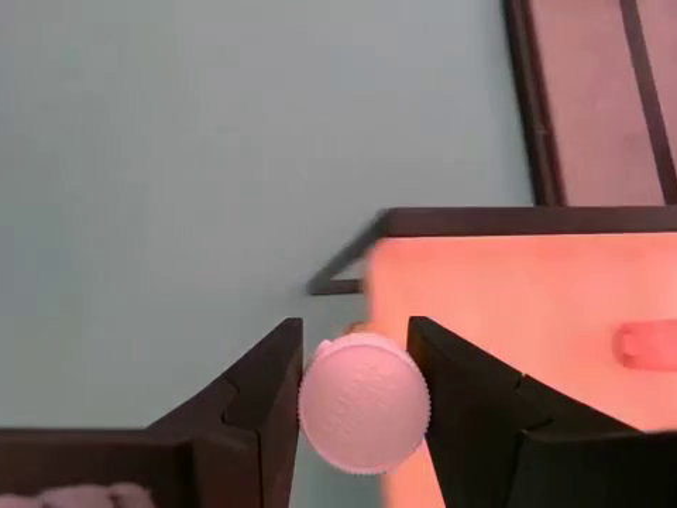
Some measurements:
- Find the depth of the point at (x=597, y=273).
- 9 inches
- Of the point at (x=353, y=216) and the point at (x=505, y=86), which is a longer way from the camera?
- the point at (x=505, y=86)
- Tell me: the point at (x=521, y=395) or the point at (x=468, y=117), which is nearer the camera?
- the point at (x=521, y=395)
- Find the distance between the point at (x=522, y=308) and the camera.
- 8 inches
